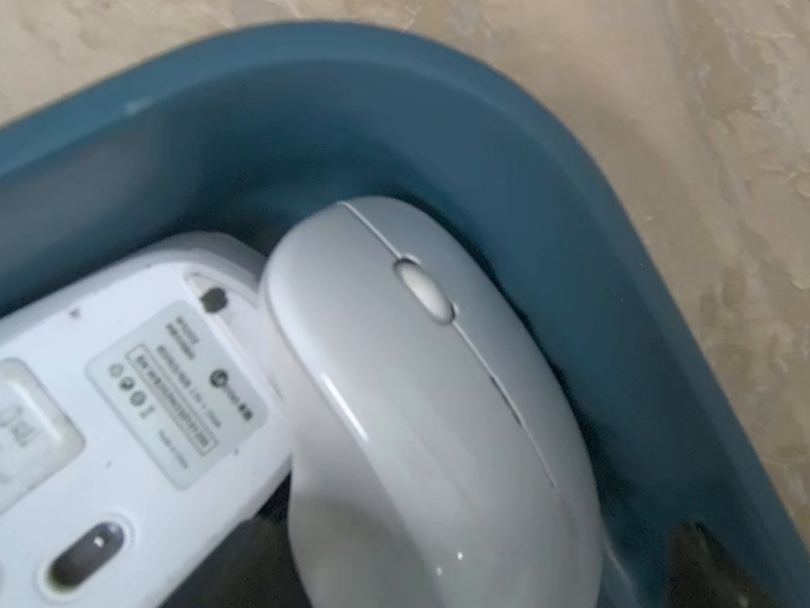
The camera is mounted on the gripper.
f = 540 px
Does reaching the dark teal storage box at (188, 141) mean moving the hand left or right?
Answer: The dark teal storage box is positioned to the gripper's left.
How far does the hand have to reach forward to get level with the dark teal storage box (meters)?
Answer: In the gripper's forward direction, the gap from the tips to the dark teal storage box measures 0.021m.
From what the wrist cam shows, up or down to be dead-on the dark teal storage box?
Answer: In image space, the end effector points at the dark teal storage box after moving up.
